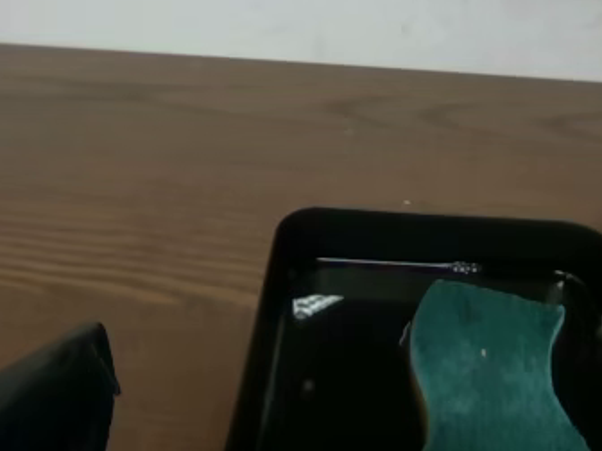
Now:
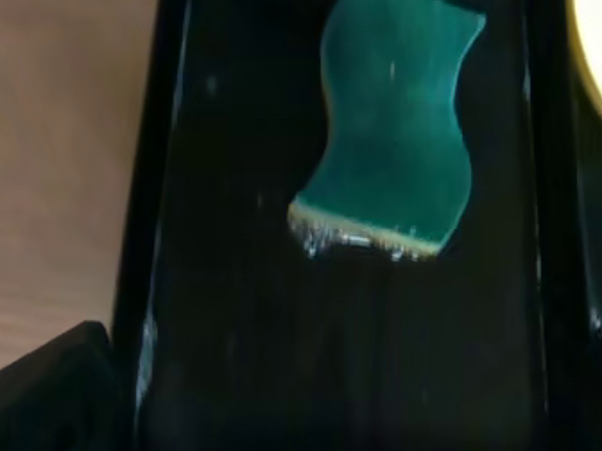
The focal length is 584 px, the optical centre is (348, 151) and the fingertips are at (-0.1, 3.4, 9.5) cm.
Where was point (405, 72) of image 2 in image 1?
[497, 356]
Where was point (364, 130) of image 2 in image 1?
[464, 414]
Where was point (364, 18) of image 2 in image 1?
[448, 311]
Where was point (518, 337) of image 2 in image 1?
out of view
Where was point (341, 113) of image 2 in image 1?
[437, 399]
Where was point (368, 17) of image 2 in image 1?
[451, 309]
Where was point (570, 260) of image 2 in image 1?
out of view
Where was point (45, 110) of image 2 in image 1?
[140, 416]
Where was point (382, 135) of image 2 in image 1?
[485, 418]
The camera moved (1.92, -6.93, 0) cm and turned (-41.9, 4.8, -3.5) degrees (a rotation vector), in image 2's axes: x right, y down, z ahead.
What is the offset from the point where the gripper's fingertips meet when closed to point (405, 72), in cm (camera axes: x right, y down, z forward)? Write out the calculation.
In image 1: (497, 356)
Lens distortion: small
Without the rotation = (497, 356) rotated by (41.9, -4.8, 3.5) degrees = (447, -84)
Shift in y = -84 − 72 = -156 px
Pixels from centre = -84 − 151 = -235 px
Depth = (focal length × move down − pixels from centre × move ahead) ÷ shift = (584 × (-6.93) − (-235) × 0) ÷ (-156) = (-4047.12 − 0) ÷ (-156) = -4047.12 ÷ (-156) = 25.9 cm
Right of the camera = (x − centre x) × depth ÷ focal length = (405 − 348) × 25.9 ÷ 584 = 2.5 cm
Down from the camera = (y − centre y) × depth ÷ focal length = (72 − 151) × 25.9 ÷ 584 = -3.5 cm
Offset = (right, down, depth) − fingertips = (2.5, -3.5, 25.9) − (-0.1, 3.4, 9.5) = (2.6, -6.9, 16.4) cm
Is that point where the fingertips would close? no
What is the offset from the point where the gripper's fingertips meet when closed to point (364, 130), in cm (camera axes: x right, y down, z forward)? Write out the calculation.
In image 1: (464, 414)
Lens distortion: small
Without the rotation = (464, 414) rotated by (41.9, -4.8, 3.5) degrees = (405, -30)
Shift in y = -30 − 130 = -160 px
Pixels from centre = -30 − 151 = -181 px
Depth = (focal length × move down − pixels from centre × move ahead) ÷ shift = (584 × (-6.93) − (-181) × 0) ÷ (-160) = (-4047.12 − 0) ÷ (-160) = -4047.12 ÷ (-160) = 25.3 cm
Right of the camera = (x − centre x) × depth ÷ focal length = (364 − 348) × 25.3 ÷ 584 = 0.7 cm
Down from the camera = (y − centre y) × depth ÷ focal length = (130 − 151) × 25.3 ÷ 584 = -0.9 cm
Offset = (right, down, depth) − fingertips = (0.7, -0.9, 25.3) − (-0.1, 3.4, 9.5) = (0.8, -4.3, 15.8) cm
Is that point where the fingertips would close? no
